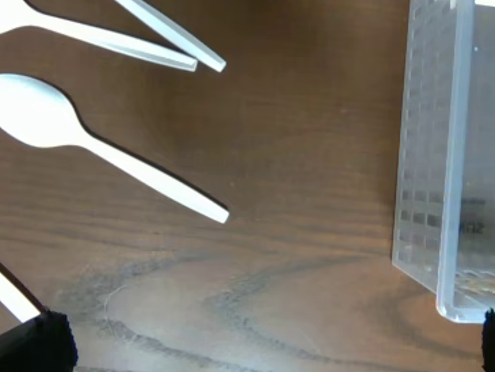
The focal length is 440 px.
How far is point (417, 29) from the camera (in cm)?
29.2
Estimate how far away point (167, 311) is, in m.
0.281
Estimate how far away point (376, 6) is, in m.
0.301
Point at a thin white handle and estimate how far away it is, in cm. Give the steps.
Pixel: (148, 174)
Opposite edges: (85, 139), (226, 218)
Apparent size = sqrt((226 - 85)^2 + (218 - 139)^2) = 162 px
True size ≈ 10.0 cm
Depth = focal length * true size / apparent size = 440 * 10.0 / 162 = 27.2 cm
